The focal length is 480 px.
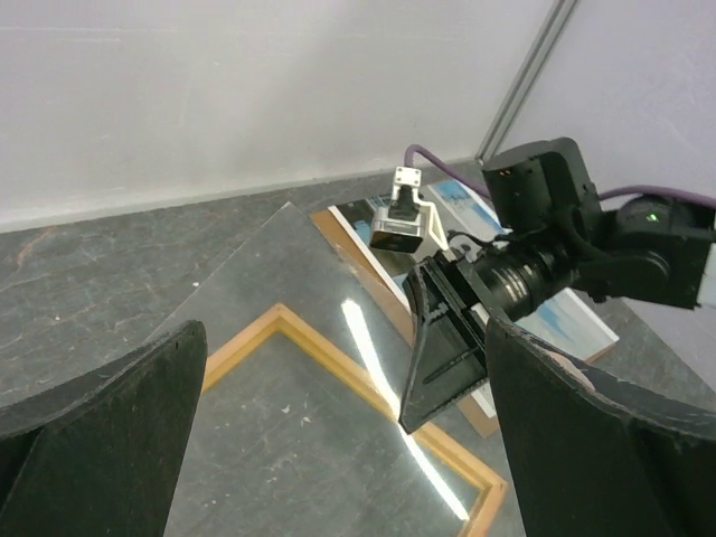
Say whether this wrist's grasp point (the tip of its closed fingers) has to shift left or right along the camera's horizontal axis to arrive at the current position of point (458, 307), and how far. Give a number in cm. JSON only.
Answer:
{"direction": "right", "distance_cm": 7.8}

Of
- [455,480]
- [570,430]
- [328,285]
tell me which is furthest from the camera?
[328,285]

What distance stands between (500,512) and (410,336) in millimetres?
230

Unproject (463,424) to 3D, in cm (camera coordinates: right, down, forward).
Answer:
(12.5, 18.6, 57.5)

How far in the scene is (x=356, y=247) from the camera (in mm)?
726

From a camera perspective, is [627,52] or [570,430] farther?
[627,52]

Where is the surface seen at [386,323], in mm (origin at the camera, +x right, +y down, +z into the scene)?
(38, 74, 649)

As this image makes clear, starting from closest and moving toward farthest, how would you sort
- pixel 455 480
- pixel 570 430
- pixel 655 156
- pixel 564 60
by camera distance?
pixel 570 430 → pixel 455 480 → pixel 655 156 → pixel 564 60

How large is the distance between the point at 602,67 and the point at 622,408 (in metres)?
0.880

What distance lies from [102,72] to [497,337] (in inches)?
22.97

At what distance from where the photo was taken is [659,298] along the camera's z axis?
13.36 inches

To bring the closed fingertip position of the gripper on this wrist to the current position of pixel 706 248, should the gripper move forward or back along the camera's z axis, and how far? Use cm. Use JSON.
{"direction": "forward", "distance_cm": 16.4}

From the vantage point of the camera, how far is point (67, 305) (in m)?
0.547

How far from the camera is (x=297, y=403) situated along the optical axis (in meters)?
0.540

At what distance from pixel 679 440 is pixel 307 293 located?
0.597 meters

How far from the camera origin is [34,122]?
549 mm

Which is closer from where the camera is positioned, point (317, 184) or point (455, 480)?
point (455, 480)

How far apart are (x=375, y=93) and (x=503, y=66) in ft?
0.900

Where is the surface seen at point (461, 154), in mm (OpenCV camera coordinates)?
(213, -235, 1004)

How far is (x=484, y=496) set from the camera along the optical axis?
51.2cm

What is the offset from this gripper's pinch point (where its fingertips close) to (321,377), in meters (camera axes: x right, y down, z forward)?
(-0.039, 0.110, 0.421)

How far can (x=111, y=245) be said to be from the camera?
0.620m

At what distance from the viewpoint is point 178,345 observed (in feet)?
0.404

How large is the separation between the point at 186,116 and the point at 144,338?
0.979 ft

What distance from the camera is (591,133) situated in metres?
0.840

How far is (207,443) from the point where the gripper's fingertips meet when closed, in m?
0.400

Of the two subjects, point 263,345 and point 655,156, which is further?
point 655,156
